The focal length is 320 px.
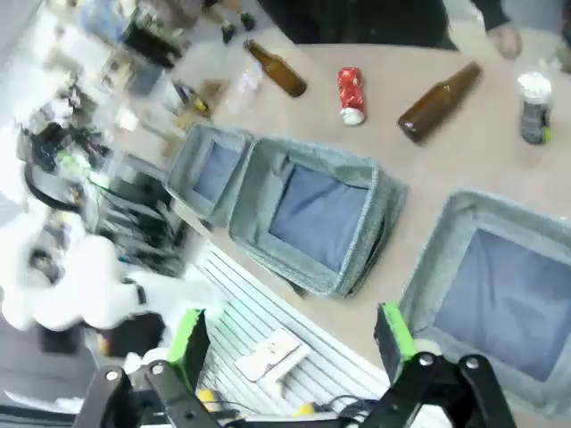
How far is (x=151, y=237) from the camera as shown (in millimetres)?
2349

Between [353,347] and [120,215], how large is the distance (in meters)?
2.294

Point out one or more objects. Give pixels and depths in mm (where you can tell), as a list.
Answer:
- basket (437, 245)
- dark patterned can (535, 108): 307 mm
- crushed red can (351, 94): 612 mm
- table (482, 152): 446 mm

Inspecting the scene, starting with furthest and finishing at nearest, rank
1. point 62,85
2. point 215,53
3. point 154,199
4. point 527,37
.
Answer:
1. point 62,85
2. point 215,53
3. point 154,199
4. point 527,37

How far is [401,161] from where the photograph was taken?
1.768 feet

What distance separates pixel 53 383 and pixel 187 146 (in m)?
2.867

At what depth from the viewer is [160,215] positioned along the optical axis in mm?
2381

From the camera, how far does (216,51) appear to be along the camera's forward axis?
3.149 meters

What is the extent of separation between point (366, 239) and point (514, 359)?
0.285m

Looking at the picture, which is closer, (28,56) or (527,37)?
(527,37)

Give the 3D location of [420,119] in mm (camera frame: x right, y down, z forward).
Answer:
(225, -169, 489)

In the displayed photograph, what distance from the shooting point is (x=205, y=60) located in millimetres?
3227

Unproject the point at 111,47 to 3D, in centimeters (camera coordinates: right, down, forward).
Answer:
(-247.8, -247.0, 365.0)

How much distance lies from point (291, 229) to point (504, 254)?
40.3 cm

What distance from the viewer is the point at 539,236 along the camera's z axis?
35.0 centimetres

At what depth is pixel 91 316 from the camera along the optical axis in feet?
2.202

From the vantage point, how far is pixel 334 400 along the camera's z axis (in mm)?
620

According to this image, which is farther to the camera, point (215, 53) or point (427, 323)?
point (215, 53)
